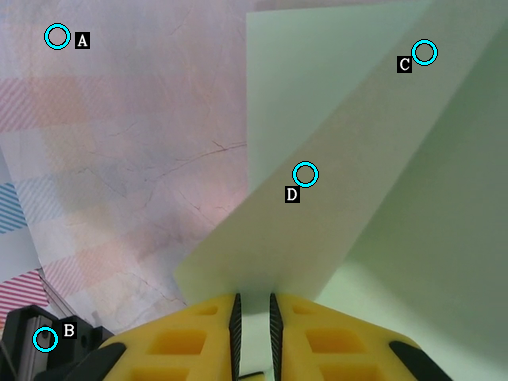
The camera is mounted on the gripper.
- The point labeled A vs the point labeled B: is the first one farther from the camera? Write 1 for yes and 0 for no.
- 1
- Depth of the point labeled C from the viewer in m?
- 0.072 m
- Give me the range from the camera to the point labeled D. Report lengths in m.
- 0.103 m
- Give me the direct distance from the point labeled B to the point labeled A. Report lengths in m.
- 0.195 m
